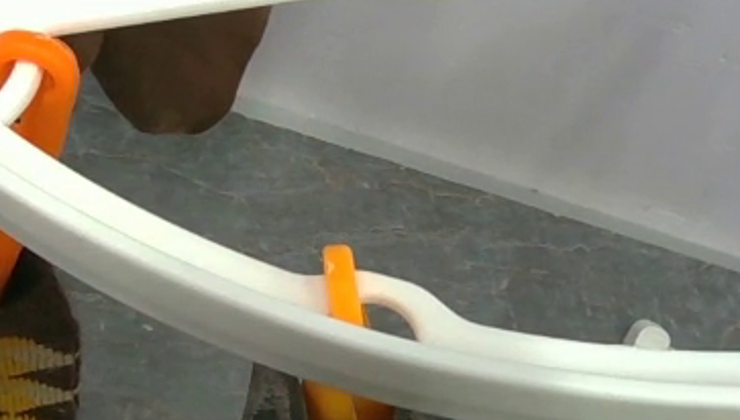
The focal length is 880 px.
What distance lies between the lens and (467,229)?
2.272 ft

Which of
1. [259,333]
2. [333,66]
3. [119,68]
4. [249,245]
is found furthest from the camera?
[333,66]

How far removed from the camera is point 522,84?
66.7cm

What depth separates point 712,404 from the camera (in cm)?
10.0

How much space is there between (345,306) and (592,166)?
66.5 cm

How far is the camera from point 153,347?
0.534 meters

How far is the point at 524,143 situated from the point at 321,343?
2.091ft

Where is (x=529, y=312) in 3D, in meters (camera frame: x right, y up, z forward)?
(0.122, -0.080, 0.674)

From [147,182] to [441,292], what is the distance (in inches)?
8.79

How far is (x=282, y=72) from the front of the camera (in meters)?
0.662

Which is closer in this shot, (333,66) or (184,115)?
(184,115)

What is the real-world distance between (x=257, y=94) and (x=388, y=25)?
0.116m

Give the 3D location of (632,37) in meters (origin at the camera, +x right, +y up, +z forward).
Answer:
(0.185, 0.121, 0.629)

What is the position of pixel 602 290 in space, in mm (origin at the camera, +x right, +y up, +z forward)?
(190, -67, 720)

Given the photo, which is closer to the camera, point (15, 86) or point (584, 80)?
point (15, 86)

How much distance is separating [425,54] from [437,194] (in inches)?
4.52

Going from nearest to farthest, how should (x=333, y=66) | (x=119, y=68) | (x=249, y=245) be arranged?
1. (x=119, y=68)
2. (x=249, y=245)
3. (x=333, y=66)

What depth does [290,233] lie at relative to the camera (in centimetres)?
62.1

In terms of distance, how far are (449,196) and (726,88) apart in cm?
22.3

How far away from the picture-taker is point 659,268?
76.3 cm

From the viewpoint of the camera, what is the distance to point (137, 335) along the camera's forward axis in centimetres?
53.5

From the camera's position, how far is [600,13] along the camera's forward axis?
0.613 m

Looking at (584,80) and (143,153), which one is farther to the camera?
(584,80)
